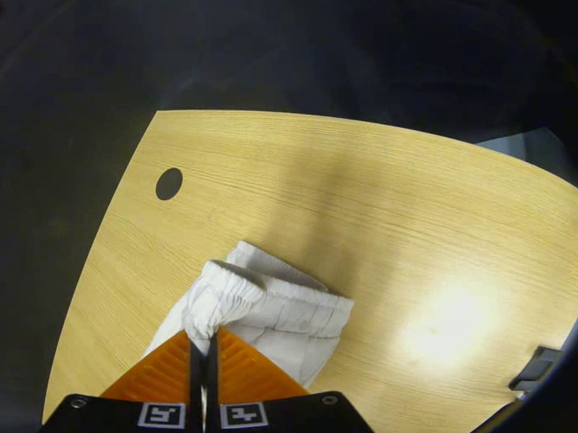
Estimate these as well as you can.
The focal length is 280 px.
Calculate the distance from the surface at [303, 250] to the surface at [175, 81]. Round it. Say it as you would aloud.
forty-five centimetres
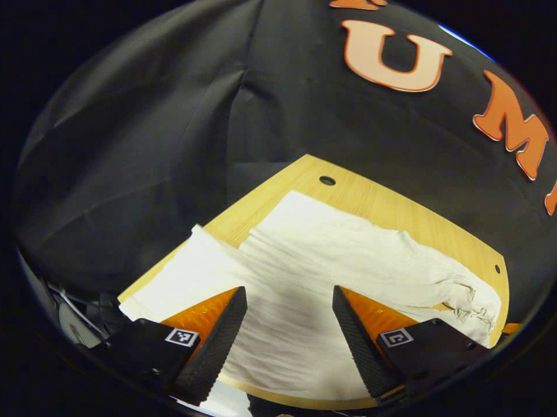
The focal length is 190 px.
Calculate the distance from the surface at [301, 321] to the surface at [302, 143]. Round it. Say it as you would aloud.
sixty-four centimetres
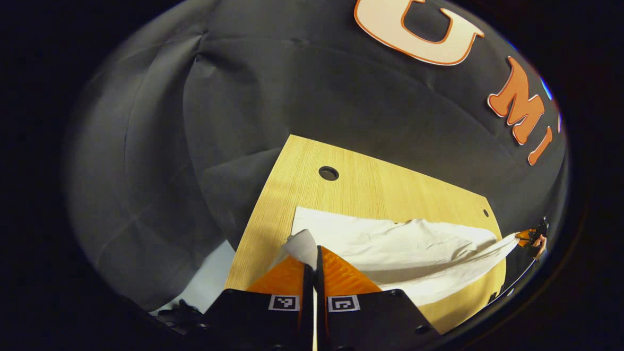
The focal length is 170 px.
Calculate the distance from the surface at [429, 89] to the surface at [223, 225]. Round it. Say it as you would aloud.
eighty-four centimetres
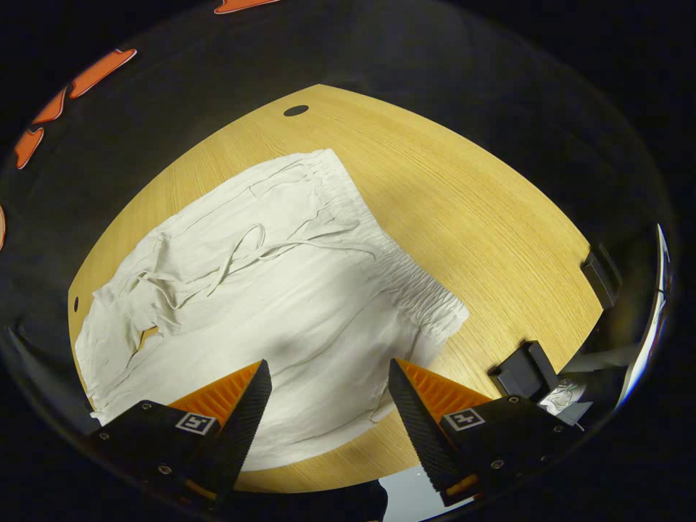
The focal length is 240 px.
Calculate the distance from the surface at [291, 151] to the surface at [467, 415]. Round it. Say it as you would aloud.
thirty-eight centimetres
